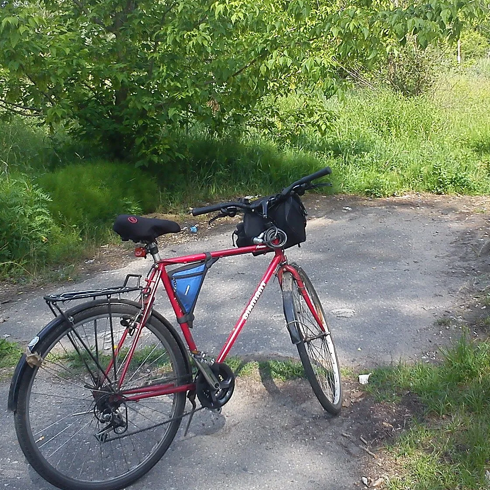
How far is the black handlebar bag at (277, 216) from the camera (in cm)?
355.5
